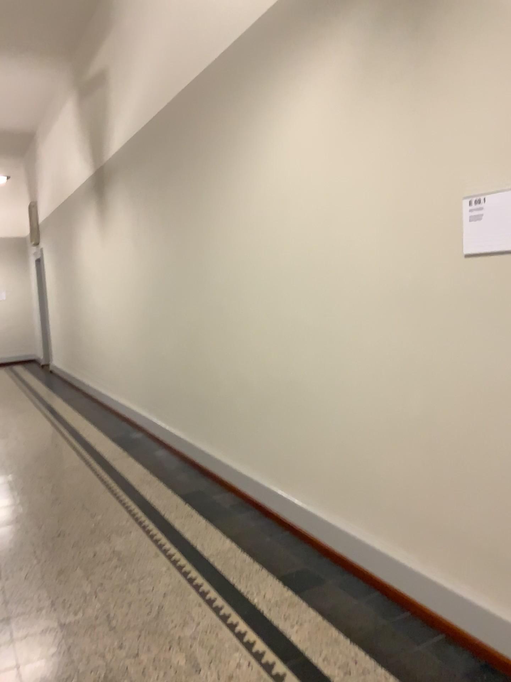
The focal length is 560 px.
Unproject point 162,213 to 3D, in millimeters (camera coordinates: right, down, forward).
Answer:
(-803, -1049, 4926)

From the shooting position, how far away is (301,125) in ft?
9.75

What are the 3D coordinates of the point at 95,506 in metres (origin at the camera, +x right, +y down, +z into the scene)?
(-1.13, 1.23, 4.03)

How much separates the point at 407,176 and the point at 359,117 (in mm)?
435

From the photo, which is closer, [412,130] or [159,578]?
[412,130]

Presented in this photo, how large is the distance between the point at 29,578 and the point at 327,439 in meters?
1.76

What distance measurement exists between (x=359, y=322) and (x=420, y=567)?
43.5 inches

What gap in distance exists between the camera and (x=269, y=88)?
323cm

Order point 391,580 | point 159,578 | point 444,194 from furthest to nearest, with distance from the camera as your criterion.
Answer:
point 159,578 > point 391,580 > point 444,194

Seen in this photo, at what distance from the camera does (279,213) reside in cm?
323

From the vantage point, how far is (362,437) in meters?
2.73

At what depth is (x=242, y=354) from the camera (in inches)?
148

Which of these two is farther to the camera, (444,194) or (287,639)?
(287,639)

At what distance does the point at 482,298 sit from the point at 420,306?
0.31m

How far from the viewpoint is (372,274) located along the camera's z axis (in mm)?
2570

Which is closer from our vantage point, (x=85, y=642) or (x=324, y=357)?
(x=85, y=642)

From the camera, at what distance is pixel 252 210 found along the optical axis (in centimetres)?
350

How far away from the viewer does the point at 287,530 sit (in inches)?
133

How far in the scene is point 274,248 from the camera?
3.31 metres

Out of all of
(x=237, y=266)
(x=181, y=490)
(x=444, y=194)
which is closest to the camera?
(x=444, y=194)

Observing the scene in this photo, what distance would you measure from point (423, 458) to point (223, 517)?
5.72ft

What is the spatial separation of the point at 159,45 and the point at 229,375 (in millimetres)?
2841

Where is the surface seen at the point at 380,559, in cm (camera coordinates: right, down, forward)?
(59, 105, 262)
